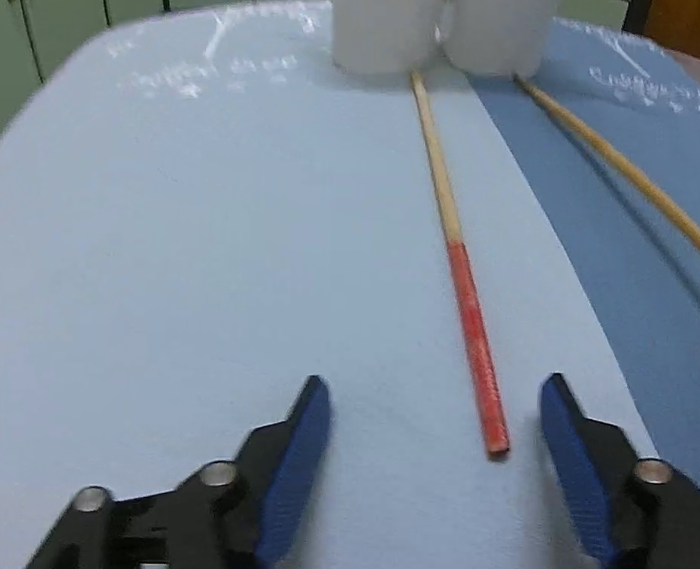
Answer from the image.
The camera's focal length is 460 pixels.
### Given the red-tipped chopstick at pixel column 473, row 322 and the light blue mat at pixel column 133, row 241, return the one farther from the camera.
light blue mat

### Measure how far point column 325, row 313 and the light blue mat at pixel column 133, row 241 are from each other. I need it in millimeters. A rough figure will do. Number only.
89

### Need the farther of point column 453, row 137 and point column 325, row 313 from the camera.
point column 453, row 137

